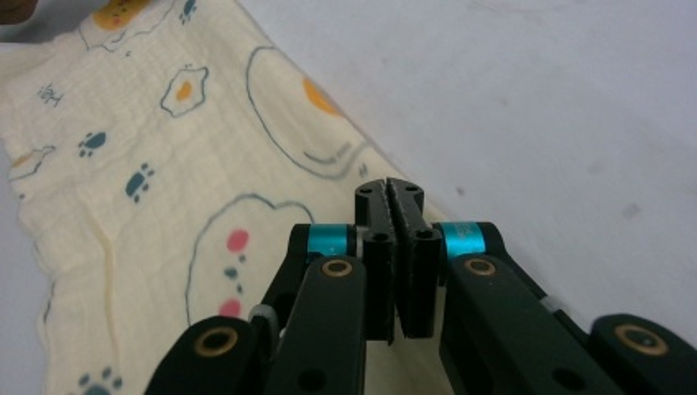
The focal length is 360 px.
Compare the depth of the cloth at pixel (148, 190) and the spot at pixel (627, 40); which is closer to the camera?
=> The spot at pixel (627, 40).
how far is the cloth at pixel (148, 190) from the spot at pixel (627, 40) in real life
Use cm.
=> ~18.8 centimeters.
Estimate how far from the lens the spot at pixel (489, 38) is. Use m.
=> ~0.132 meters.
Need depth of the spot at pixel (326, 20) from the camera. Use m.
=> ~0.164 meters.
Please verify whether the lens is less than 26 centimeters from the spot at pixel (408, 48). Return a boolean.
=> True
